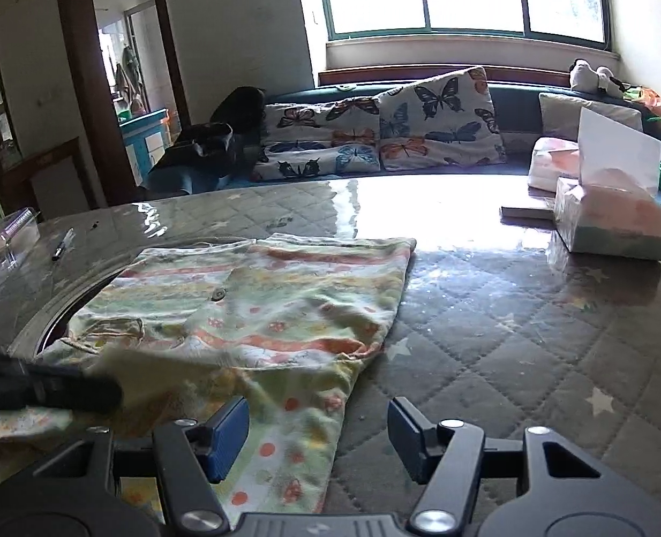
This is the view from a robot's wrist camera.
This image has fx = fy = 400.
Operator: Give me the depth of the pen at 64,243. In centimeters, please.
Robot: 56.8
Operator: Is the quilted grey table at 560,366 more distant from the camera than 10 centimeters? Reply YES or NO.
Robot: YES
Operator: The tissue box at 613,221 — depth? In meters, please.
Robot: 0.318
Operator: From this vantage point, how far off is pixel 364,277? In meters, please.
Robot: 0.349
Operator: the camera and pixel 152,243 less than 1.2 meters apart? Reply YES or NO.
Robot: YES
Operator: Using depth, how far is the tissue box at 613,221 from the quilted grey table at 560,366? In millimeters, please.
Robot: 189
